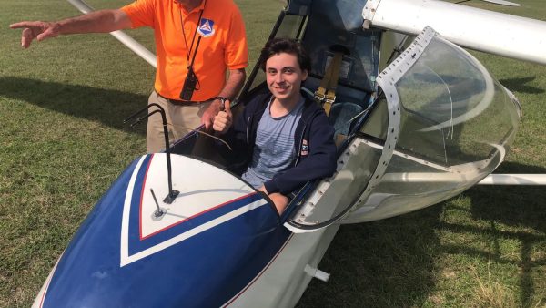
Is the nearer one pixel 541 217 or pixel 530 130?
pixel 541 217

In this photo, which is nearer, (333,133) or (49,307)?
(49,307)

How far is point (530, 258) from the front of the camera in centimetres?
331

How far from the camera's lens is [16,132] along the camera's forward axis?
16.6 ft

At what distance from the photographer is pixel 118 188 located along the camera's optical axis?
1971mm

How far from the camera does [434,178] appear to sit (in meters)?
2.39

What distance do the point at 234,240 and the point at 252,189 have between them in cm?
26

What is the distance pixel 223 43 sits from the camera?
297 centimetres

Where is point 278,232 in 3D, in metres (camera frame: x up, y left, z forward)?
(-0.36, -0.02, 1.95)

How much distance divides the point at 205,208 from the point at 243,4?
749 inches

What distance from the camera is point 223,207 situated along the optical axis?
1826mm

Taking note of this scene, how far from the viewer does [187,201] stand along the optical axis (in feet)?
6.00

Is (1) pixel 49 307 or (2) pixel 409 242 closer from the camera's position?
(1) pixel 49 307

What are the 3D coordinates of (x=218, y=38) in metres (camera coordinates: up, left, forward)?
(0.80, 0.38, 2.94)

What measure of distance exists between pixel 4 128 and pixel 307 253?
4.61 meters

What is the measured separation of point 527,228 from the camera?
3689 millimetres

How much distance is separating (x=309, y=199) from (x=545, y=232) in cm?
269

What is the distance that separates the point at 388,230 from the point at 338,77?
148 centimetres

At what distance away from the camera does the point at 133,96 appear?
6.54 metres

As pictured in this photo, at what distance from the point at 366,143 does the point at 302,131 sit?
38 cm

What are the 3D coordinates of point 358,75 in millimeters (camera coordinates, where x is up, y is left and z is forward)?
(738, -806, 3961)

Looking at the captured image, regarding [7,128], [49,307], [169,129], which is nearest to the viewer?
[49,307]

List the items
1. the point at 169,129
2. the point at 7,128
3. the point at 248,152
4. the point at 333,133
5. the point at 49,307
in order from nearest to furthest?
the point at 49,307
the point at 333,133
the point at 248,152
the point at 169,129
the point at 7,128
